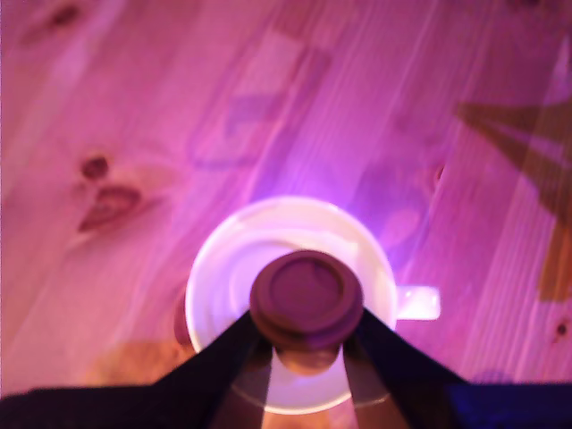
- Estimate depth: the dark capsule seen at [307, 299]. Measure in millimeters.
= 92
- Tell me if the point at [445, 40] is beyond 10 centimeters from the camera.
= yep
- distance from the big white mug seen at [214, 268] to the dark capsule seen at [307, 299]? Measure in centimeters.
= 8.0
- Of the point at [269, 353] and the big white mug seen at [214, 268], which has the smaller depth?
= point at [269, 353]
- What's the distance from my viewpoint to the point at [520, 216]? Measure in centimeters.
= 25.5
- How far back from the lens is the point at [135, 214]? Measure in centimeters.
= 23.9
